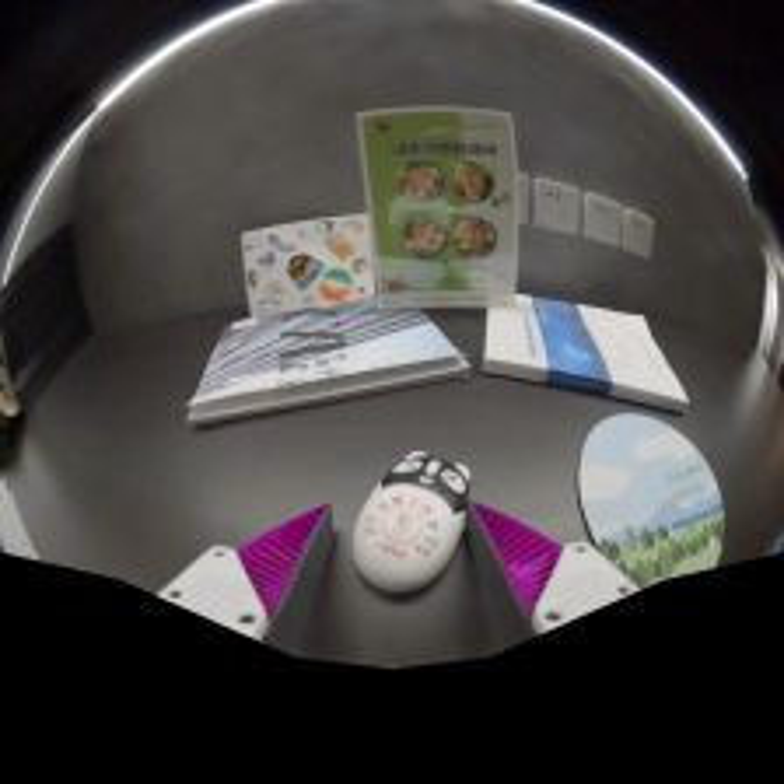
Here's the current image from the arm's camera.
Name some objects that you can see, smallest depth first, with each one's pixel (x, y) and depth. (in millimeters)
white computer mouse: [411, 523]; 139 mm
green menu sign: [439, 183]; 339 mm
white book: [540, 341]; 344 mm
white book: [355, 348]; 356 mm
white wall socket: [558, 204]; 389 mm
white wall socket: [603, 222]; 389 mm

